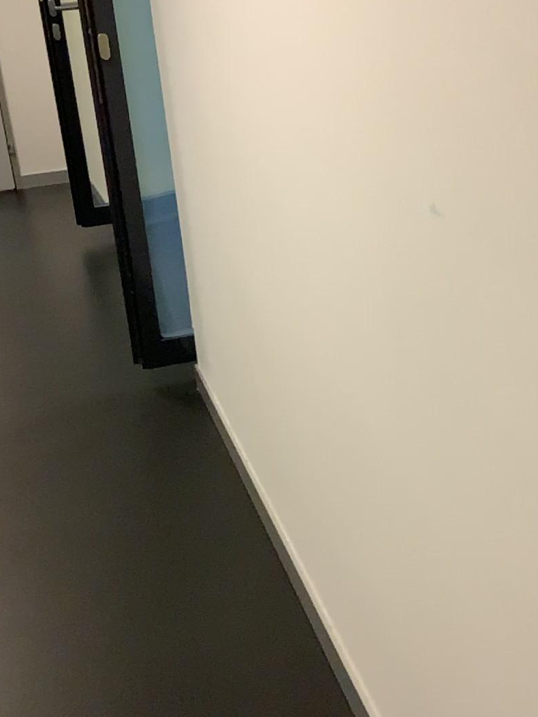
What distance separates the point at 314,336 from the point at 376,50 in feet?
2.11

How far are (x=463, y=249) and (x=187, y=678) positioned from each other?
1.28 meters

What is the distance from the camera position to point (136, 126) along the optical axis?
3178mm

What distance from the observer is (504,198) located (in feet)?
3.46

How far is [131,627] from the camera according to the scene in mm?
2324

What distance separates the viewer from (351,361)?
66.4 inches

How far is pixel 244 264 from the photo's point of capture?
2345mm

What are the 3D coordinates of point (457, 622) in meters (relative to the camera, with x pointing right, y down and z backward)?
(0.25, 0.34, -1.42)

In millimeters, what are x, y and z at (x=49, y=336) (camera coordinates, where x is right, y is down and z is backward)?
(-796, -81, -3992)

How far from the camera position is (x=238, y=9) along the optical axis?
6.56 feet

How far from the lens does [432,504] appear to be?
1.43 m

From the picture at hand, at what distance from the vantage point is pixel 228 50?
2.15m

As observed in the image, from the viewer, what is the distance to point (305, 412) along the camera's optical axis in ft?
6.66

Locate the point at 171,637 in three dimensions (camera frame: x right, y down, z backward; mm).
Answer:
(-200, 579, -2279)
